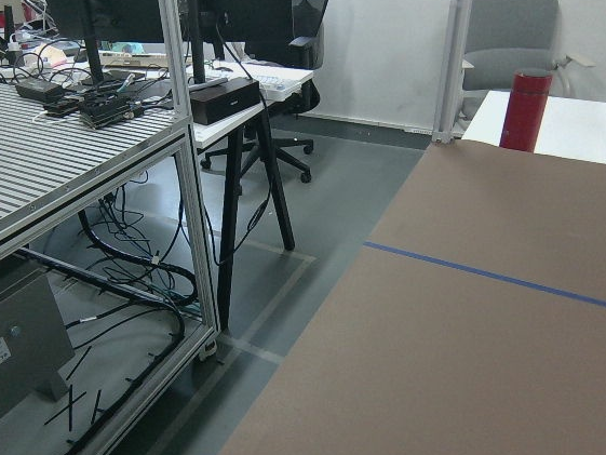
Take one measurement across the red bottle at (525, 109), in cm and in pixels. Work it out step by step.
True size ≈ 6.1 cm
Endpoints: (508, 105), (542, 113)
Size in pixels = √((542 - 508)² + (113 - 105)²) = 35 px
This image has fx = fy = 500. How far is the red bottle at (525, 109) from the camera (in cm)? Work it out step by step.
Distance from the camera = focal length × true size / size in pixels = 500 × 6.1 / 35 = 87.1 cm
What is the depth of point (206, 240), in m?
1.439
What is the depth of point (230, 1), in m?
1.482
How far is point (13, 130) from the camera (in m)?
1.228
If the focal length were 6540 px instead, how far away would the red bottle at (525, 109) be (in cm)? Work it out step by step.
Distance from the camera = focal length × true size / size in pixels = 6540 × 6.1 / 35 = 1139.8 cm
